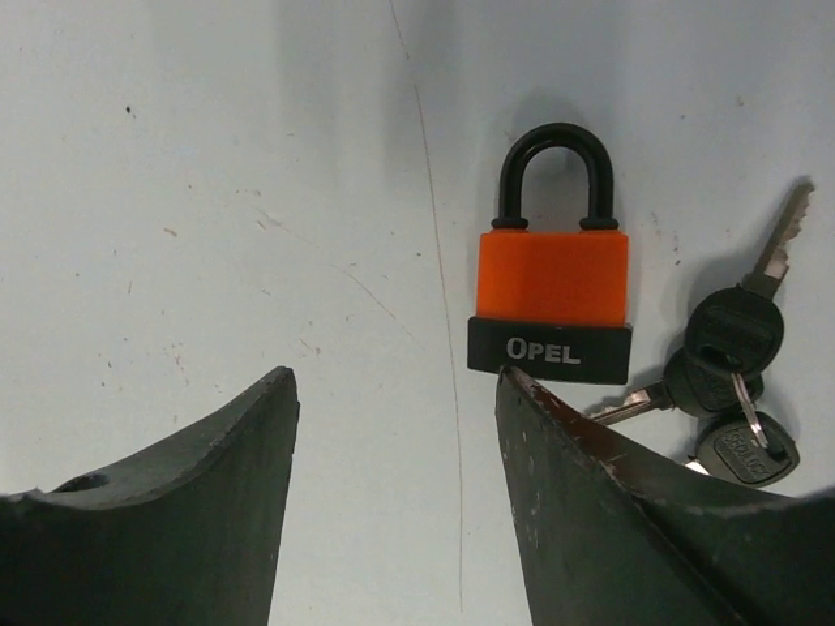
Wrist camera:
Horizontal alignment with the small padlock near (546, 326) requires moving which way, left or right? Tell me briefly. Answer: Right, I think.
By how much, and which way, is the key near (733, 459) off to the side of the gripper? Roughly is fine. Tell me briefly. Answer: Around 94 mm to the right.
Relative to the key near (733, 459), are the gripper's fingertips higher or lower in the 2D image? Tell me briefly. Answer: In the 2D image, the gripper's fingertips appear higher than the key near (733, 459).
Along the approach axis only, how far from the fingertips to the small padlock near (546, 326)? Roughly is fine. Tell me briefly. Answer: 15 mm ahead.
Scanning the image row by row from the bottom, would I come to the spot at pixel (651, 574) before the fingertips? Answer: Yes.
